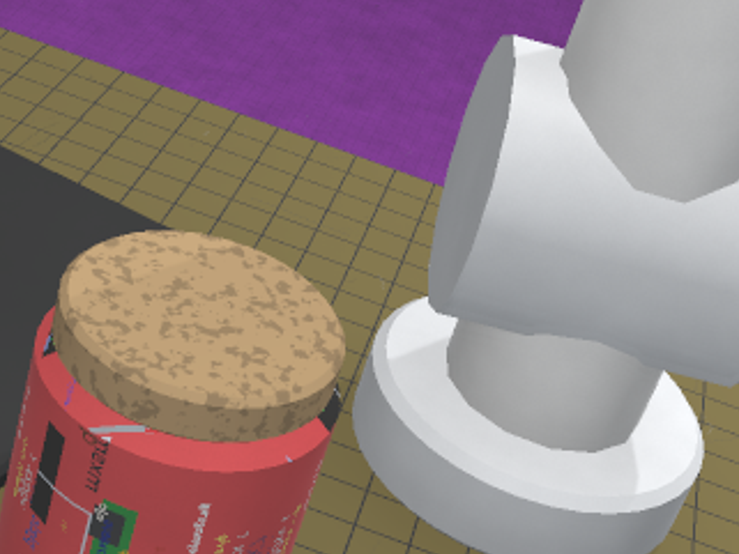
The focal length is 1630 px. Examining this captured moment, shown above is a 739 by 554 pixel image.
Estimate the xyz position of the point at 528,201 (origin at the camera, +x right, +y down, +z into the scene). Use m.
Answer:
(0.049, -0.023, 0.499)

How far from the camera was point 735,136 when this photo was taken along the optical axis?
0.49 metres

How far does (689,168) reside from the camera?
0.50 metres

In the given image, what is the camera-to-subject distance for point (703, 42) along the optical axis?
47.3 centimetres

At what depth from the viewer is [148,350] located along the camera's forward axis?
0.41 meters

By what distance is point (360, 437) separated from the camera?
0.58m

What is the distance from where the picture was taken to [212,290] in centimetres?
43.8

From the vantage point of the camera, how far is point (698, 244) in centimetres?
50.5

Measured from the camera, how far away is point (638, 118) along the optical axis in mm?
492

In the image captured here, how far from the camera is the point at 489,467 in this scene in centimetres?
54.0
